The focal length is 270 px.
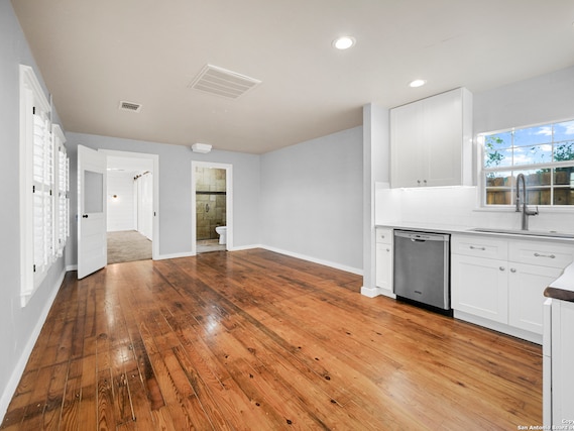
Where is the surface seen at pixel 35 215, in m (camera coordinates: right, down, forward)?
(-2.07, 0.00, 2.19)

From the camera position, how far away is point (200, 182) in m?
8.78

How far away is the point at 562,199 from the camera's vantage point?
2760 millimetres

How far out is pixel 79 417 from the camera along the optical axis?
152 centimetres

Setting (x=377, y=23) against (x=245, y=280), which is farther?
(x=245, y=280)

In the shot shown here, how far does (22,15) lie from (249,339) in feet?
9.71

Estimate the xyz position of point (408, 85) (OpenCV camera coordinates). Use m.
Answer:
(1.30, -1.41, 2.97)

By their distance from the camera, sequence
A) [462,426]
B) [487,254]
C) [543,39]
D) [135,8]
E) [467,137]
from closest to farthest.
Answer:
[462,426] < [135,8] < [543,39] < [487,254] < [467,137]

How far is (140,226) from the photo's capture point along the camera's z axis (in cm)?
1050

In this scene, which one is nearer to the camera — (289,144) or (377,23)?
(377,23)

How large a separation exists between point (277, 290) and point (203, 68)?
9.18 ft

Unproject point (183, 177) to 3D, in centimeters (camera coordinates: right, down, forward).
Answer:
(-230, -85, 598)

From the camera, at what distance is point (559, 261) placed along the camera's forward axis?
224 cm

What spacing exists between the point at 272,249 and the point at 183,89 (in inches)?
175

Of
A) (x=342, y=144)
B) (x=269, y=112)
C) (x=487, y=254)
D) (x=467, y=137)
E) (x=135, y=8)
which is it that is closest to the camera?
(x=135, y=8)

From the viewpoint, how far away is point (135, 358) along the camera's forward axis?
2096 millimetres

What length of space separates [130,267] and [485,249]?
17.6 feet

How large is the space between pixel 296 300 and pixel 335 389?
1622 mm

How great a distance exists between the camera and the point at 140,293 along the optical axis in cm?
361

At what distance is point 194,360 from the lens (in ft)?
6.83

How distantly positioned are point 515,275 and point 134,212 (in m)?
12.3

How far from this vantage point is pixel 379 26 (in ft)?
6.60
